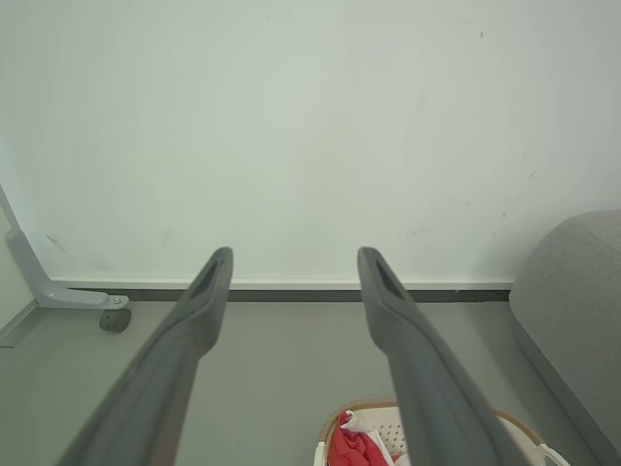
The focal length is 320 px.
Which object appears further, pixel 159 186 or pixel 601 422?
pixel 159 186

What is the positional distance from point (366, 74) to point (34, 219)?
0.77m

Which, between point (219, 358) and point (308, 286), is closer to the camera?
point (219, 358)

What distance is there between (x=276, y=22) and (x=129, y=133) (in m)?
0.34

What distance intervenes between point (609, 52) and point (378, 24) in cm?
42.8

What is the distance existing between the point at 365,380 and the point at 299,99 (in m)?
0.56

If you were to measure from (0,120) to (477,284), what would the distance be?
1101 mm

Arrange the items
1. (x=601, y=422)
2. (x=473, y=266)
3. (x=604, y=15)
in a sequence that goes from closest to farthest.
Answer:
(x=601, y=422), (x=604, y=15), (x=473, y=266)

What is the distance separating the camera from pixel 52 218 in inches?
25.82

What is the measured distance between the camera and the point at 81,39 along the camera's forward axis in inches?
20.00

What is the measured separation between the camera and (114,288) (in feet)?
2.41

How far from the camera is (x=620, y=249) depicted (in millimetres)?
480

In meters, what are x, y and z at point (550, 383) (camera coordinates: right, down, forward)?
(0.447, 0.280, 0.570)

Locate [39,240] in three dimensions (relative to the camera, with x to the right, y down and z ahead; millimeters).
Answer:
(-631, 16, 679)

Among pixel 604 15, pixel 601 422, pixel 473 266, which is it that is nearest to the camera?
pixel 601 422

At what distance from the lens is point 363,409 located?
0.45 metres

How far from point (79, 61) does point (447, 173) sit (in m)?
0.73

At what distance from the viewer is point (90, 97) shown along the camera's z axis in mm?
552

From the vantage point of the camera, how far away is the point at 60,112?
1.834ft

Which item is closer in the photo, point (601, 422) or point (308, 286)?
point (601, 422)

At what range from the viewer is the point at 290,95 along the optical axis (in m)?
0.57

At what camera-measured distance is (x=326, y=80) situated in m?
0.57

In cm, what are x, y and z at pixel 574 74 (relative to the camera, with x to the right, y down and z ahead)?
(48.4, -29.2, 57.9)
